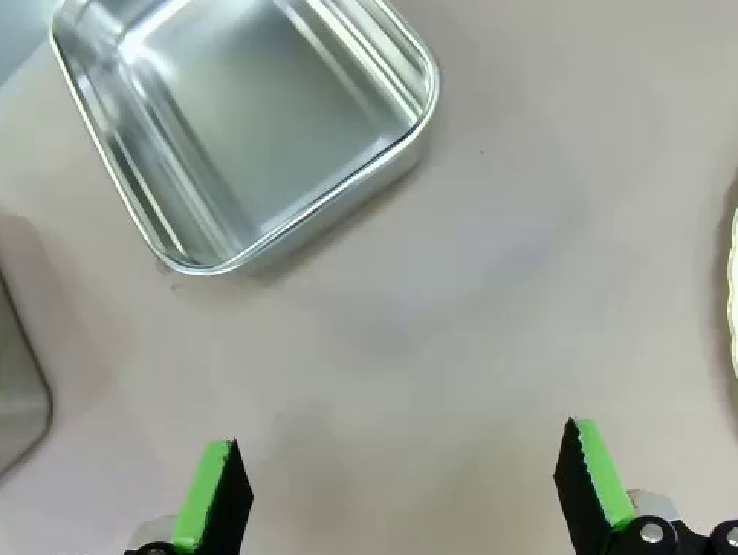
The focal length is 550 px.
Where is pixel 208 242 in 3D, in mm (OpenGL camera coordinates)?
(-75, 17, -254)

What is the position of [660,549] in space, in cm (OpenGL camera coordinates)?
(5.3, -4.8, -8.2)

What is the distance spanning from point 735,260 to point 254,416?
0.224 metres

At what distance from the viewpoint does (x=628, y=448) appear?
215 mm

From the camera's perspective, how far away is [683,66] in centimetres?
22.8

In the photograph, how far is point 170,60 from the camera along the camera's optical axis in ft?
0.883

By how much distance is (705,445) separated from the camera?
20.9 centimetres

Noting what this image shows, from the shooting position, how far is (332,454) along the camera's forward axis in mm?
235

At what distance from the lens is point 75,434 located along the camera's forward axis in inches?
10.13

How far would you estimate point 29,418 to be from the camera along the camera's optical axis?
241 millimetres

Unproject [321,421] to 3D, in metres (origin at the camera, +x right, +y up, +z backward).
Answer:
(-0.021, -0.063, -0.238)

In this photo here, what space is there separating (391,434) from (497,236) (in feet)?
0.318

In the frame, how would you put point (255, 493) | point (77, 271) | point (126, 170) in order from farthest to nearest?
point (77, 271)
point (255, 493)
point (126, 170)

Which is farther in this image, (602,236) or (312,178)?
(312,178)

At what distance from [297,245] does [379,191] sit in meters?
0.043

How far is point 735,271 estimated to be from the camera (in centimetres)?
20.1

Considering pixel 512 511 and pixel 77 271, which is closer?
pixel 512 511

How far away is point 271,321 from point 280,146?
0.083m

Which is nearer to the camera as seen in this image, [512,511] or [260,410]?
[512,511]

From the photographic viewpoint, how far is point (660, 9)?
23.2 centimetres

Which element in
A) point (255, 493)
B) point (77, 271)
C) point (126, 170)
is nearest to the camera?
point (126, 170)

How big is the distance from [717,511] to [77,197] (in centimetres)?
35.9

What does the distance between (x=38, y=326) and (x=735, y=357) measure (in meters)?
0.344
